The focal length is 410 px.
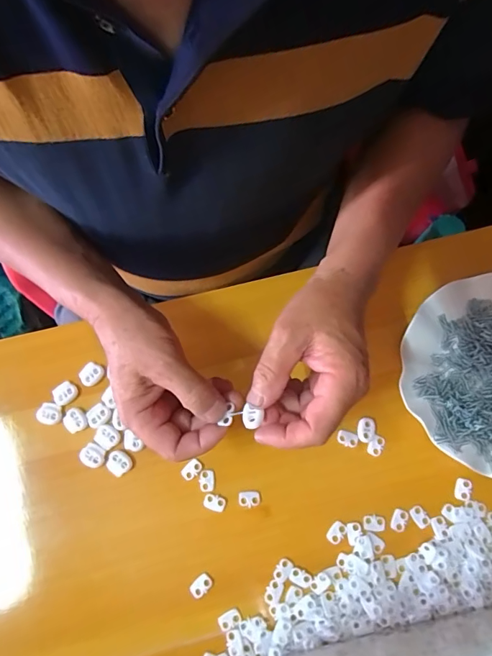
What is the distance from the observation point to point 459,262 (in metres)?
0.419

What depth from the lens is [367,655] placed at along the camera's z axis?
13.09 inches

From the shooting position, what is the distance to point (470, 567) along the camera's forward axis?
354mm

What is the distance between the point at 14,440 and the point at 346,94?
425 millimetres

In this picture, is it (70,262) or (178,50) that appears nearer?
(178,50)

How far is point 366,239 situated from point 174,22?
192mm

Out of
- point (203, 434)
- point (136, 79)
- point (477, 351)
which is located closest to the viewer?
point (136, 79)

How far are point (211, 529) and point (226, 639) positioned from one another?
0.273 feet

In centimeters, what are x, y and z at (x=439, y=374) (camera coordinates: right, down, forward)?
(18.3, 4.4, 39.1)

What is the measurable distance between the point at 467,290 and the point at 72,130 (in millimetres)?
361

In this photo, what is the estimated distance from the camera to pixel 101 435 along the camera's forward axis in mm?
382

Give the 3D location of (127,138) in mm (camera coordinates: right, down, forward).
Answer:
(-72, -115, 251)

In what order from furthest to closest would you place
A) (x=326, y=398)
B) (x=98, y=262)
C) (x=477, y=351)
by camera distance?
1. (x=477, y=351)
2. (x=98, y=262)
3. (x=326, y=398)

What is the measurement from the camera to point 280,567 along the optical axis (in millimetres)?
358

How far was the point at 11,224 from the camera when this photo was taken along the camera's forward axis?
13.53 inches

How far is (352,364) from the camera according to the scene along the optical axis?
277 millimetres

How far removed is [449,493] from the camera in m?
0.373

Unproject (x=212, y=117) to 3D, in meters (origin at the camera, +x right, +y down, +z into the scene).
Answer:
(-0.020, -0.124, 0.245)

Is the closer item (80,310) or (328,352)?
(328,352)

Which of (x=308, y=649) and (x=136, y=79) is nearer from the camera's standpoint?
(x=136, y=79)

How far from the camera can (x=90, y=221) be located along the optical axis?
0.329m

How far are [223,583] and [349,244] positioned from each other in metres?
0.303

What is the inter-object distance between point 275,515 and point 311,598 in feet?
0.232
